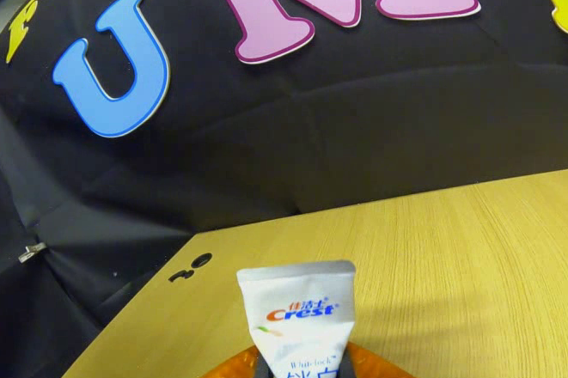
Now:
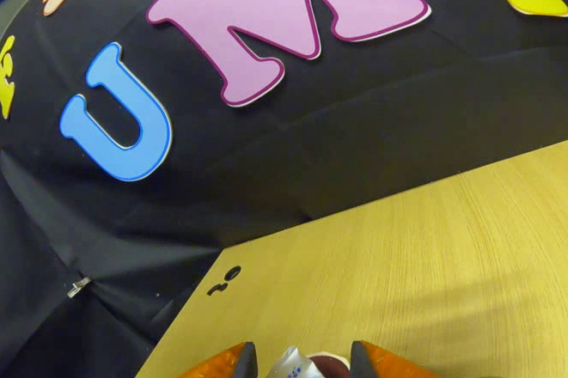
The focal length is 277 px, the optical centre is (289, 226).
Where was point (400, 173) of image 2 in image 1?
[412, 172]
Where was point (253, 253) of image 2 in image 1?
[228, 241]
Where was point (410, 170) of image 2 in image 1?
[423, 170]
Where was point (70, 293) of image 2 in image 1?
[21, 257]
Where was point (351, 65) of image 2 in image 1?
[387, 42]
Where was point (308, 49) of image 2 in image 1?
[347, 17]
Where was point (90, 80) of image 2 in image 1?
[100, 24]
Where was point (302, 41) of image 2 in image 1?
[341, 8]
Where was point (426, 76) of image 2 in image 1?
[463, 70]
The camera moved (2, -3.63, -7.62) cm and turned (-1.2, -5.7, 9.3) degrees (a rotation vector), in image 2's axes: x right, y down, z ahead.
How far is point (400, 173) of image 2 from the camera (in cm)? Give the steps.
Match in image 1: (412, 172)
Lens distortion: too large to triangulate
Depth ~ 48.0 cm
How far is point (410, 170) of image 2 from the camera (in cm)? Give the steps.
Match in image 1: (423, 170)
Lens distortion: too large to triangulate
Depth ~ 46.8 cm
